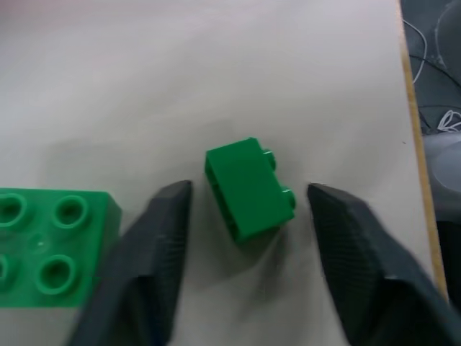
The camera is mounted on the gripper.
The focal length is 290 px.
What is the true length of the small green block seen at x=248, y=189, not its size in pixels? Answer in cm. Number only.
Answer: 3.2
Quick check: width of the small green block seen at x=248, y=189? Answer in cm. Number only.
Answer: 2.2
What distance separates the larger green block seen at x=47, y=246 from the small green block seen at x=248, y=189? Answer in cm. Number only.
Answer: 6.0
